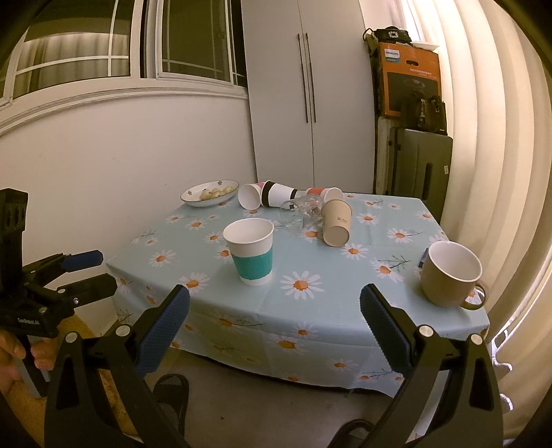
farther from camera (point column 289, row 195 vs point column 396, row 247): Point column 289, row 195
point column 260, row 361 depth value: 0.356 m
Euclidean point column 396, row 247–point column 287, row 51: 1.678 m
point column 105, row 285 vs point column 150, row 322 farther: Point column 105, row 285
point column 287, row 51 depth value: 1.229 m
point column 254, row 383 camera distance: 0.515 m
